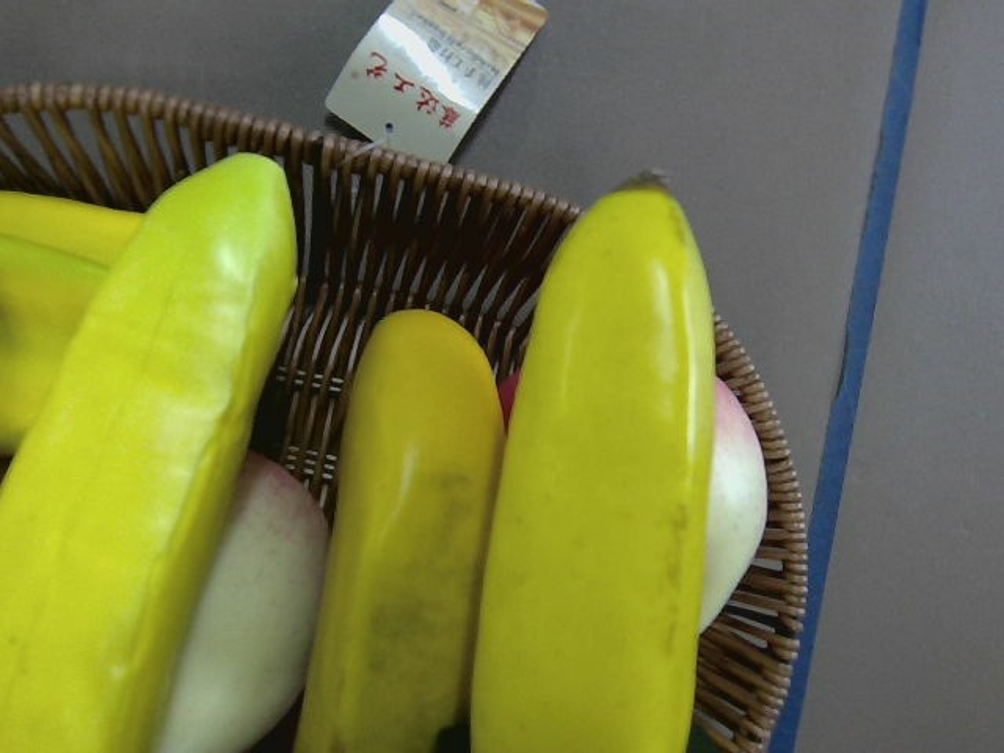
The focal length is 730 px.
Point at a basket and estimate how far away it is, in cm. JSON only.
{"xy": [399, 231], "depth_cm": 21.3}
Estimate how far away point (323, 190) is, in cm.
20.2
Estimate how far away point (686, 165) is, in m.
0.254
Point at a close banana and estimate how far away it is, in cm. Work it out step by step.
Pixel: (590, 600)
Edge pixels: (505, 461), (708, 475)
Apparent size = √((708 − 505)² + (475 − 461)²) = 203 px
Real size ≈ 3.1 cm
Distance = focal length × real size / apparent size = 730 × 3.1 / 203 = 11.1 cm
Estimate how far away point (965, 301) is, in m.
0.270
